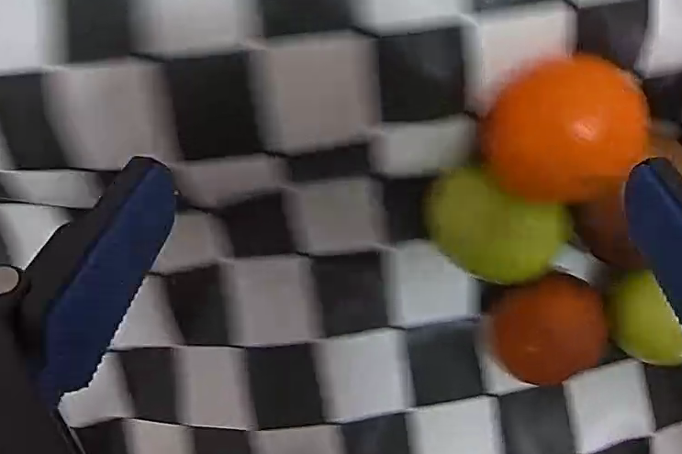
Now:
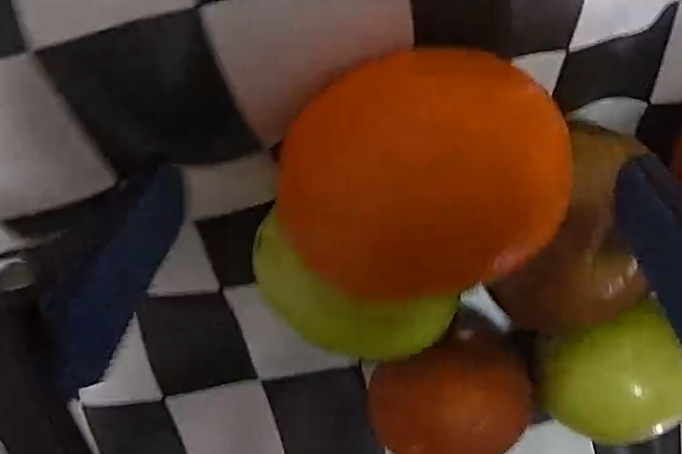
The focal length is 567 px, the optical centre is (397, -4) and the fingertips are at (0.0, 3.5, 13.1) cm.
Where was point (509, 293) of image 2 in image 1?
[594, 236]
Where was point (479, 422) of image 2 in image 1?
[568, 339]
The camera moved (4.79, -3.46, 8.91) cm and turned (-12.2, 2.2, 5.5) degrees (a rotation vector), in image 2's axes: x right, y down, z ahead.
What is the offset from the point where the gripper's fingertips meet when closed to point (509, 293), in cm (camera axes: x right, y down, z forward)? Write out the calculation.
Same point in image 1: (594, 236)
Lens distortion: noticeable, but triangulation still works here
With the camera's turn undone = (594, 236) rotated by (12.2, -2.2, -5.5) degrees = (574, 85)
Parallax in y = 85 − 293 = -208 px
Pixels from centre = 85 − (-4) = 89 px
Depth = (focal length × move down − pixels from centre × move ahead) ÷ parallax = (567 × (-3.46) − 89 × 8.91) ÷ (-208) = (-1961.82 − 792.99) ÷ (-208) = -2754.81 ÷ (-208) = 13.2 cm
Right of the camera ≈ 2.9 cm
Down from the camera ≈ 7.8 cm
From the fingertips = (right, down, depth) − fingertips = (2.9, 7.8, 13.2) − (0.0, 3.5, 13.1) = (2.9, 4.3, 0.1) cm
Between the fingers? no
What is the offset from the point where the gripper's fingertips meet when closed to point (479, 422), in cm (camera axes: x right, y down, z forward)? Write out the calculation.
Same point in image 1: (568, 339)
Lens distortion: too large to triangulate
Depth by eye ≈ 11.7 cm
Right of the camera ≈ 2.2 cm
Down from the camera ≈ 11.2 cm
From the fingertips = (right, down, depth) − fingertips = (2.2, 11.2, 11.7) − (0.0, 3.5, 13.1) = (2.2, 7.7, -1.4) cm
Between the fingers? no
